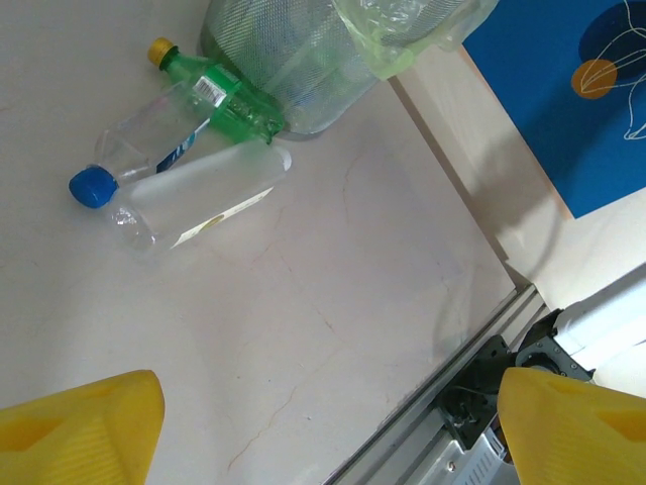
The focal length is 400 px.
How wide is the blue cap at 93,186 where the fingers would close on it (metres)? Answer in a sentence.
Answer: The true width of the blue cap at 93,186 is 0.033 metres.
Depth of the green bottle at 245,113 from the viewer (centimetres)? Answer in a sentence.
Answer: The camera sees the green bottle at 245,113 at a depth of 44.2 centimetres.
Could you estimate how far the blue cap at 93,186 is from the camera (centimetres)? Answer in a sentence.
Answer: Seen from the camera, the blue cap at 93,186 lies at a depth of 31.5 centimetres.
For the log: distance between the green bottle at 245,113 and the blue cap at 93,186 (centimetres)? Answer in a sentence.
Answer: The green bottle at 245,113 and the blue cap at 93,186 sit about 18.8 centimetres from each other.
